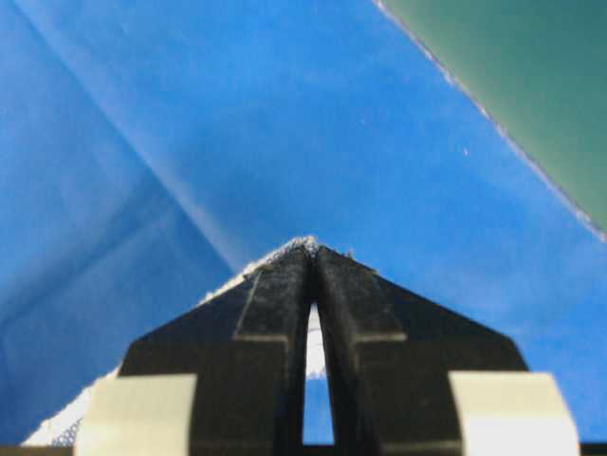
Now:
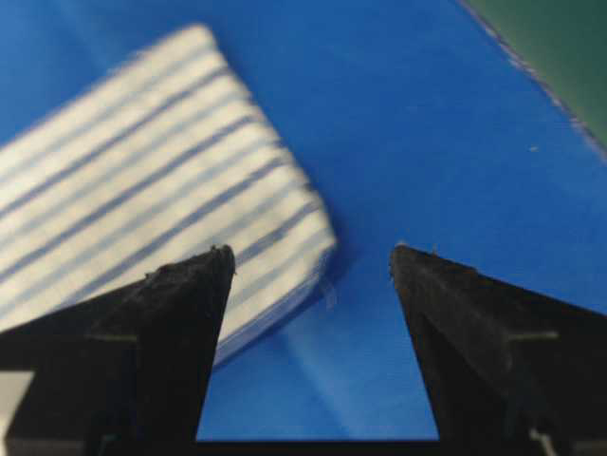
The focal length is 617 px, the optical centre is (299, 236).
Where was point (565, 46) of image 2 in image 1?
[490, 61]
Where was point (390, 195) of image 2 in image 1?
[347, 196]
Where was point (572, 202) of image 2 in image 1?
[496, 196]
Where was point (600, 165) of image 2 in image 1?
[519, 164]
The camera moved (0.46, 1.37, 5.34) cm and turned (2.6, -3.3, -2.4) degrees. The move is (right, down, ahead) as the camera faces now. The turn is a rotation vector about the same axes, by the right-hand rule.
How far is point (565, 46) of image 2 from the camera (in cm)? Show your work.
Same point in image 1: (490, 61)
Lens distortion: small
Without the rotation = (490, 61) rotated by (-2.6, 3.3, 2.4) degrees = (534, 97)
Parallax in y = 97 − 46 = 51 px
Pixels from centre = 97 − 236 = -139 px
Depth = (focal length × move down − pixels from centre × move ahead) ÷ parallax = (617 × 1.37 − (-139) × 5.34) ÷ 51 = (845.29 − (-742.26)) ÷ 51 = 1587.55 ÷ 51 = 31.1 cm
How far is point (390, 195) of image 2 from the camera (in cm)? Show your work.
Same point in image 1: (347, 196)
Lens distortion: small
Without the rotation = (347, 196) rotated by (-2.6, 3.3, 2.4) degrees = (384, 227)
Parallax in y = 227 − 195 = 32 px
Pixels from centre = 227 − 236 = -9 px
Depth = (focal length × move down − pixels from centre × move ahead) ÷ parallax = (617 × 1.37 − (-9) × 5.34) ÷ 32 = (845.29 − (-48.06)) ÷ 32 = 893.35 ÷ 32 = 27.9 cm
